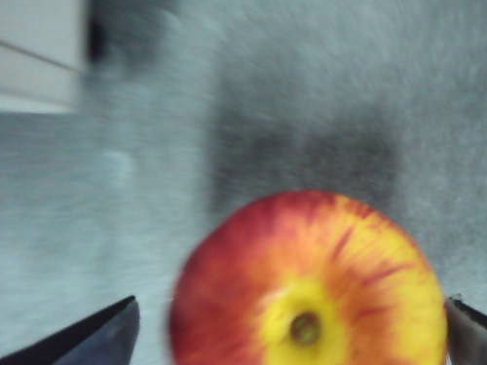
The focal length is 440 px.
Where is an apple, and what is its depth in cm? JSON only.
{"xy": [308, 332], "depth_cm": 10.8}
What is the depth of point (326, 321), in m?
0.106
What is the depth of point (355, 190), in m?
0.159
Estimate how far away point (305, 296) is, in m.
0.106
